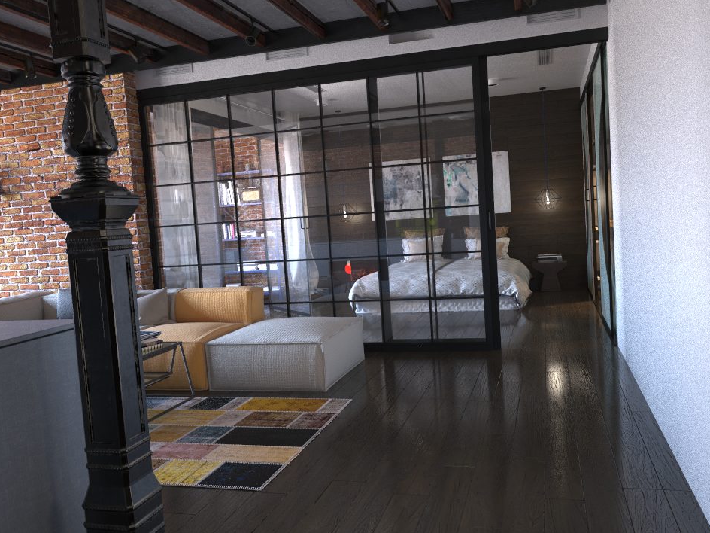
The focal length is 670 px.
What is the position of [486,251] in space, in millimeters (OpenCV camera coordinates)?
(1068, -125, 5390)

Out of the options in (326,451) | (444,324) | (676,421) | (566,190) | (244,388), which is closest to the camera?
(676,421)

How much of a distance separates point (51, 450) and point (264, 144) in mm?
4004

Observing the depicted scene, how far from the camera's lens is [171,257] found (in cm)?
621

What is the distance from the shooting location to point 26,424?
7.01 feet

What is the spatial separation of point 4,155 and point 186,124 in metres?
1.86

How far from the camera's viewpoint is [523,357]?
16.8 ft

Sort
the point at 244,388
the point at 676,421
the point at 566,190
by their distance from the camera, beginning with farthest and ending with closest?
the point at 566,190 > the point at 244,388 > the point at 676,421

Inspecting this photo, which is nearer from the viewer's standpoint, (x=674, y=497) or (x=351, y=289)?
(x=674, y=497)

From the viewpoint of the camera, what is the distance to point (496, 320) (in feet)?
17.9

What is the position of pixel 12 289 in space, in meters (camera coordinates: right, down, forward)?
(-3.33, 0.22, 6.49)

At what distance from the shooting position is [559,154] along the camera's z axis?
918cm

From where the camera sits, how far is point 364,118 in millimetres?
5591

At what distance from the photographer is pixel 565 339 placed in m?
5.72

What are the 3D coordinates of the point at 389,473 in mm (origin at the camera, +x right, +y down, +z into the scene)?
(154, 925, 2987)

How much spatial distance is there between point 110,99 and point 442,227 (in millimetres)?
3198

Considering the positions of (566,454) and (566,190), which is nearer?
(566,454)

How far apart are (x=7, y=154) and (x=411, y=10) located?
4.05 metres

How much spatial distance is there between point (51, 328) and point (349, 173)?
12.1ft

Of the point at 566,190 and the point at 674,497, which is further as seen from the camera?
the point at 566,190

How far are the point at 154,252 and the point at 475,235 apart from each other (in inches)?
117

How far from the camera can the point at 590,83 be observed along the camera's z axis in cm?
717

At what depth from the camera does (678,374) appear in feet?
9.16
